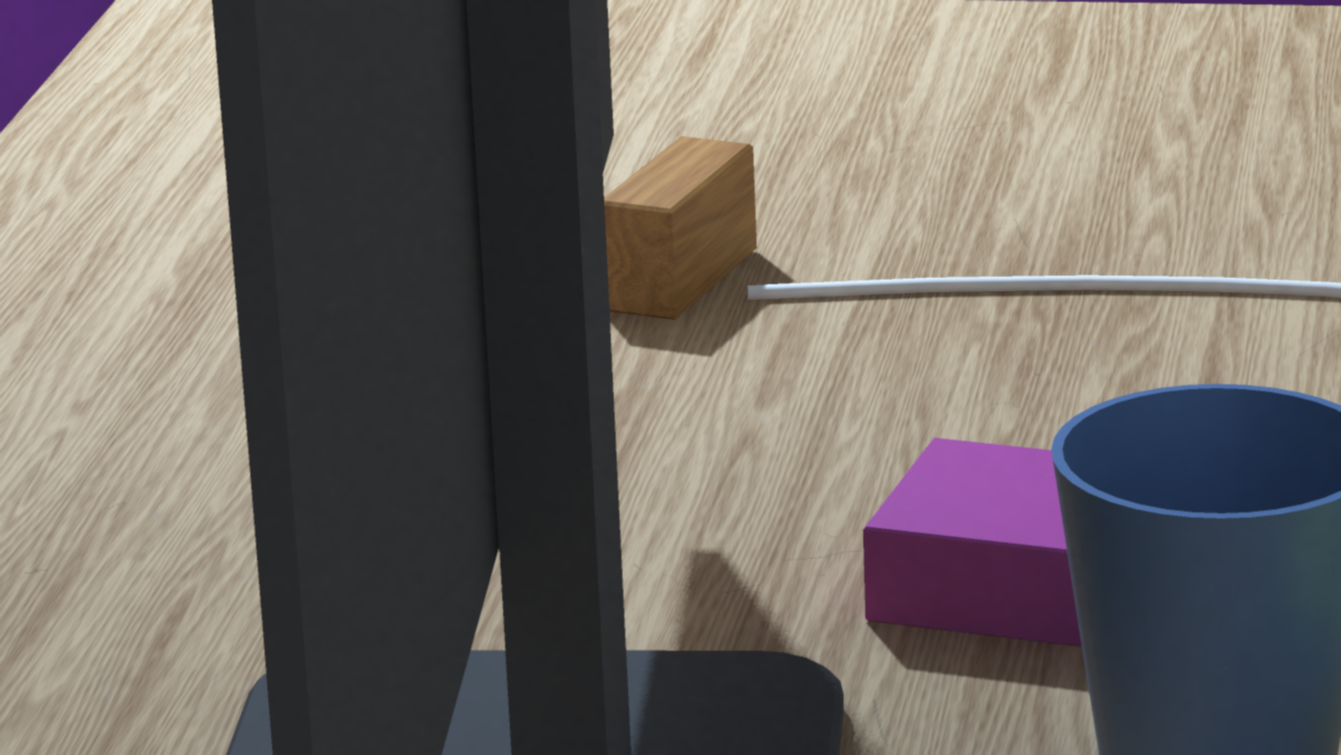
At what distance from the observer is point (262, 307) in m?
0.92

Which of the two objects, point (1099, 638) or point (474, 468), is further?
point (1099, 638)

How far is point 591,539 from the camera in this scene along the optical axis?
48.33 inches

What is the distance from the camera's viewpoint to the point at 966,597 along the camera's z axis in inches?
55.47

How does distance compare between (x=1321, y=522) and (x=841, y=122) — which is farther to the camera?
(x=841, y=122)

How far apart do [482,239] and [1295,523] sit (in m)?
0.23

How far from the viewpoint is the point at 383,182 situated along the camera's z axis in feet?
3.45

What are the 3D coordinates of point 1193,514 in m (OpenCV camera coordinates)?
(0.134, 0.035, 1.244)

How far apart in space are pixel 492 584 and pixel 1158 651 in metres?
0.26

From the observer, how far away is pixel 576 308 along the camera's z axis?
1.20 meters

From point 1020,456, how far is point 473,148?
0.31 meters

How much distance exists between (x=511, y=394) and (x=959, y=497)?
0.25 metres

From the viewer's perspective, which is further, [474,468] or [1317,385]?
[1317,385]

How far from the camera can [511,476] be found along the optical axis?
1.22 meters

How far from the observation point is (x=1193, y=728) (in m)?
1.28

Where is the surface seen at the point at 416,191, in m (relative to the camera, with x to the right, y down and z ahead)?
(-0.058, -0.042, 1.099)

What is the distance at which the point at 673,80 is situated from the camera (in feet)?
6.16

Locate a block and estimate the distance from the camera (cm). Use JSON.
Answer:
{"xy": [679, 226], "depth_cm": 163.9}
